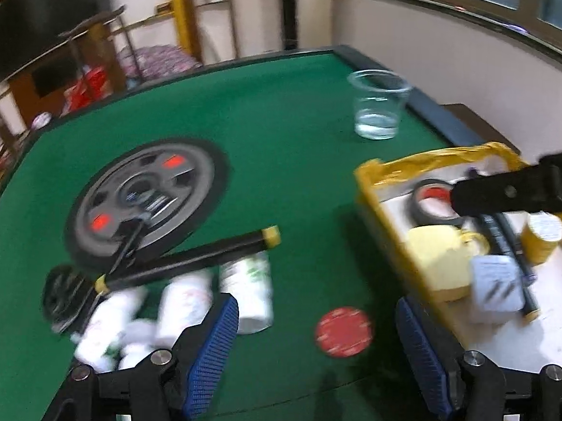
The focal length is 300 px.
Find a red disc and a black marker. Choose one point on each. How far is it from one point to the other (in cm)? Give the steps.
Red disc: pixel (342, 331), depth ≈ 20.0 cm
Black marker: pixel (190, 258), depth ≈ 19.3 cm
Gap in the image plane ≈ 11.8 cm
Depth gap = 20.0 - 19.3 = 0.7 cm
Total distance = sqrt(gap in the image plane^2 + depth gap^2) = sqrt(11.8^2 + 0.7^2) = 11.8 cm
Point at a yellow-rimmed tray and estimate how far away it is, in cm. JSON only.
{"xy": [437, 160], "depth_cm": 27.0}
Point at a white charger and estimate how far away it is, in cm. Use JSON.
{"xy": [495, 287], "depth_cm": 18.2}
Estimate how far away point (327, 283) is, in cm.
23.0
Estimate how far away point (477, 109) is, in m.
1.018
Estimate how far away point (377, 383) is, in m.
0.175
